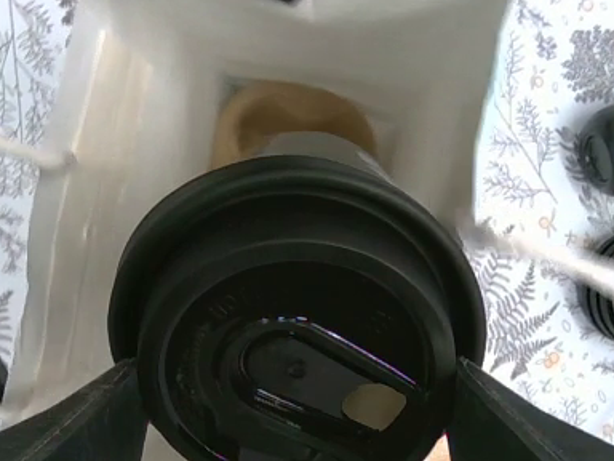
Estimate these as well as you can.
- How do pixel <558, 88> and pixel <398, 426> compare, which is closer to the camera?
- Pixel <398, 426> is closer.
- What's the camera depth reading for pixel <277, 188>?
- It's roughly 13.1 cm from the lens.
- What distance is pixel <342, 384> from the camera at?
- The camera is 13.8 cm from pixel <342, 384>.
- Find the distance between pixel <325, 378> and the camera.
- Roughly 13.8 cm from the viewpoint.
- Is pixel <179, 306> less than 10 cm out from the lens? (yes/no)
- no
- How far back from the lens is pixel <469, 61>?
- Close to 22.0 cm.
